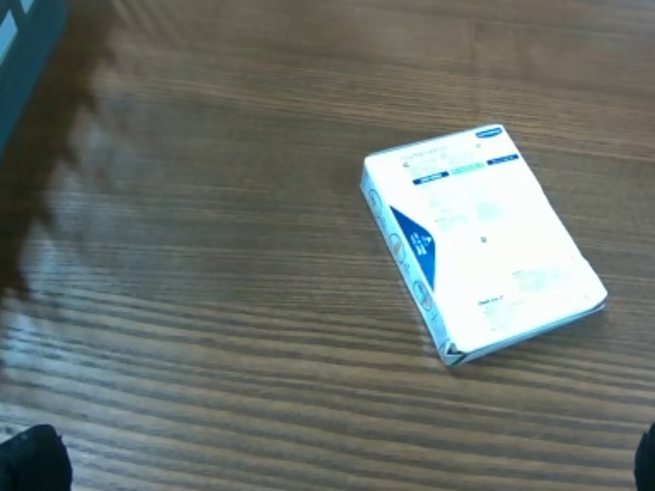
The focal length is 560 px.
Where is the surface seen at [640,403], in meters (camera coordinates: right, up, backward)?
(0.144, -0.072, -0.243)

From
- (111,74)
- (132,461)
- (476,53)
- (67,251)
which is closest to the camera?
(132,461)

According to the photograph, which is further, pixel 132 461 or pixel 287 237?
pixel 287 237

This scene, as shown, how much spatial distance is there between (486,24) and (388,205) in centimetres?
18.3

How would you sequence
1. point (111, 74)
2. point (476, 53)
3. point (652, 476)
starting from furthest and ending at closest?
point (476, 53)
point (111, 74)
point (652, 476)

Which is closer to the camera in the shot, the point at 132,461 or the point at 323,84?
the point at 132,461

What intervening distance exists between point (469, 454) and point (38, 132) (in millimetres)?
269

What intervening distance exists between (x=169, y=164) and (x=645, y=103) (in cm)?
29.0

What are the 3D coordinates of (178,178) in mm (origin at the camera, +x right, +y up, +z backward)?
(-77, 35, -291)

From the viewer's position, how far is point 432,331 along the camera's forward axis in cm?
24.7

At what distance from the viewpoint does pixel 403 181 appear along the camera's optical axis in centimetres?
26.8

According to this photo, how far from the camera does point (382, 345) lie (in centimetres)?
25.2

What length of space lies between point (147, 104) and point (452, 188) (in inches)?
6.88

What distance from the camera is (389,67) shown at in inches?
13.40

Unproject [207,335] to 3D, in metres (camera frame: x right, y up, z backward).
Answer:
(-0.053, -0.040, -0.250)

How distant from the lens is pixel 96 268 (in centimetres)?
26.4

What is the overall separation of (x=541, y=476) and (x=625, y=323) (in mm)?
90

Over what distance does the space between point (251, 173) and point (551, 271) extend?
0.158 metres

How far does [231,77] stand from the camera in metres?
0.328

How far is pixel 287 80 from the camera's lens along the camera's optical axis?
329 millimetres

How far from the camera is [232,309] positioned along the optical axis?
0.257 m

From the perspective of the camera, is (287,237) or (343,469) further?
(287,237)

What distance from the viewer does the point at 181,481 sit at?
0.723 ft
